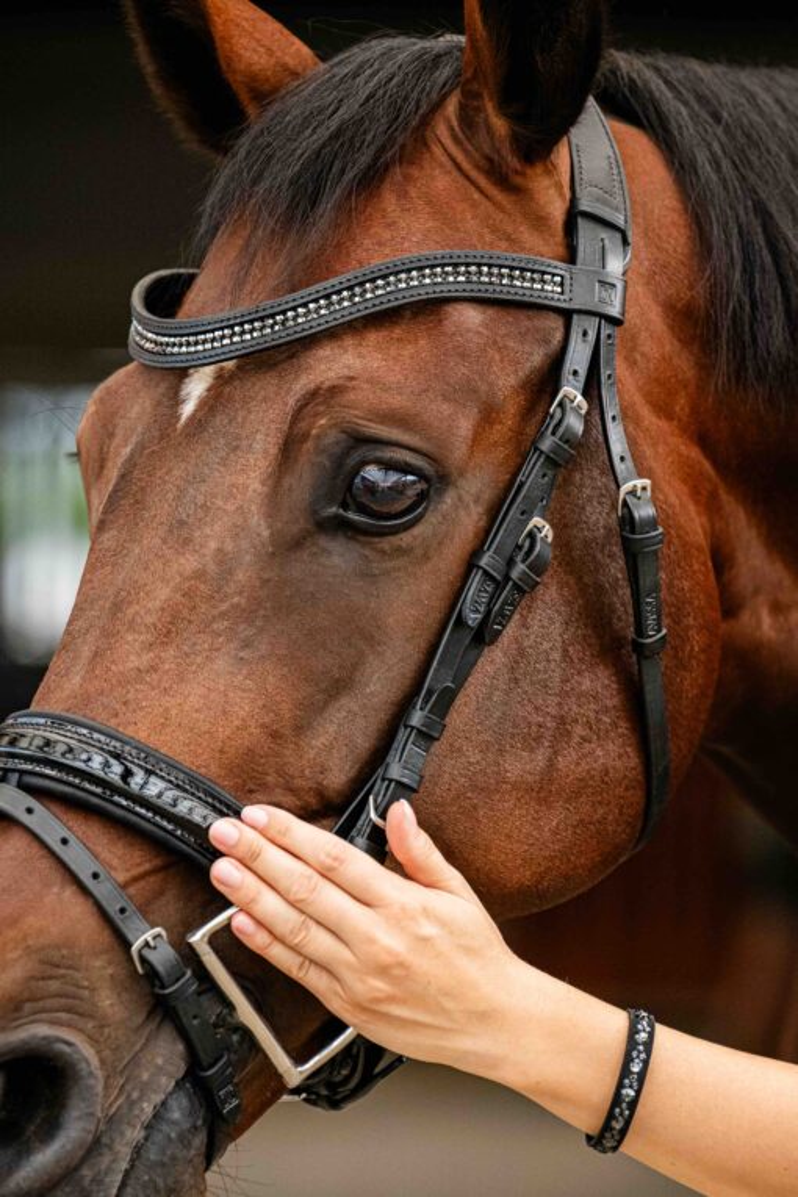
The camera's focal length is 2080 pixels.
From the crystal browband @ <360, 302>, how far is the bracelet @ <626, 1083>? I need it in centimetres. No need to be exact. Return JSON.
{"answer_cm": 42}
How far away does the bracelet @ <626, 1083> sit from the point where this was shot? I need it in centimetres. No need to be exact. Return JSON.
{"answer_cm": 99}
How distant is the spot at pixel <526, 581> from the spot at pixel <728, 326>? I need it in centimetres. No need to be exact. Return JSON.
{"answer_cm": 23}
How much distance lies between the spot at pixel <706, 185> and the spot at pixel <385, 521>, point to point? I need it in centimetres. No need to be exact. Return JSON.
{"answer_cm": 33}
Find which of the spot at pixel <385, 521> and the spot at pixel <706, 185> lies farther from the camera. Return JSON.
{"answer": "spot at pixel <706, 185>"}
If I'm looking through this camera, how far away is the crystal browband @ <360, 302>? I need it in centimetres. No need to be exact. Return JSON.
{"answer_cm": 108}
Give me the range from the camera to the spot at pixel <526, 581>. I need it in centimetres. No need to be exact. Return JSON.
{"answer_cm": 109}
